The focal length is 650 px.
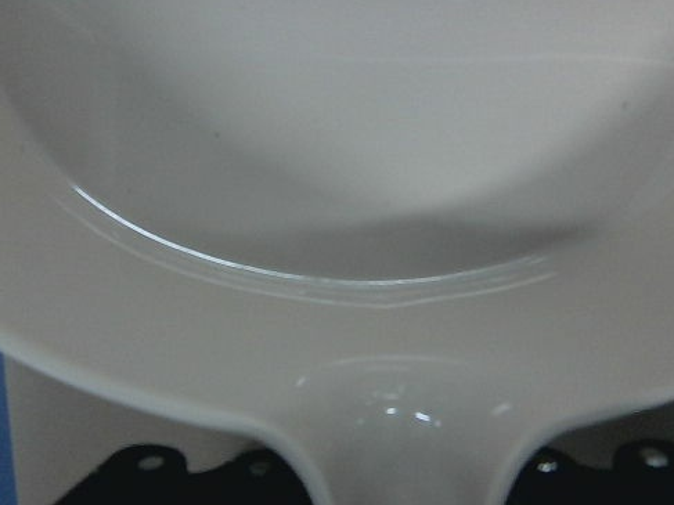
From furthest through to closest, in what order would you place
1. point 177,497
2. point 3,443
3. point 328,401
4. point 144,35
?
point 3,443 → point 144,35 → point 328,401 → point 177,497

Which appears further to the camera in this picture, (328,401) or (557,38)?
(557,38)

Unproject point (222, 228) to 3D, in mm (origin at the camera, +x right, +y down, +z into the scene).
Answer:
(-28, -6, 160)

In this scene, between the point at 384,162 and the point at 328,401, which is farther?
the point at 384,162

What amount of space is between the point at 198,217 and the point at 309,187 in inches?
1.15

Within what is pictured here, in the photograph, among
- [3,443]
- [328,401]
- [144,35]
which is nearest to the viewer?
[328,401]

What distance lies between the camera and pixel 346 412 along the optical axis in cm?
13.4

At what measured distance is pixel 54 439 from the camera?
18.1 cm

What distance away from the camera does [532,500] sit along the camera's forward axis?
0.312ft

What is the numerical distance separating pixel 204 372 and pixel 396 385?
4.1cm

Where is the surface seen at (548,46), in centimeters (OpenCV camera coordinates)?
(5.3, -5.2, 16.3)

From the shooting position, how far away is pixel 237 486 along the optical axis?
98mm

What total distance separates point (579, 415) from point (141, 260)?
10.6 cm

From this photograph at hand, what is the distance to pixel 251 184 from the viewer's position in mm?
166

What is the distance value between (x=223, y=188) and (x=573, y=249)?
0.306 ft

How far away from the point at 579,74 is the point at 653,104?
0.070 feet

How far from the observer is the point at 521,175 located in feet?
0.56

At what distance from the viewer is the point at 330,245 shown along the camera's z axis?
163 millimetres

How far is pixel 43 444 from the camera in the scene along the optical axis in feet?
0.59

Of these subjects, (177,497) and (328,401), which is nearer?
(177,497)

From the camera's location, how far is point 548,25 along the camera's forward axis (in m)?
0.16

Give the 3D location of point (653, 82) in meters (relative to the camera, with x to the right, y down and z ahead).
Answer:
(0.081, -0.044, 0.165)

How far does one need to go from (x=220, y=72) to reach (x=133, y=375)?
3.01 inches
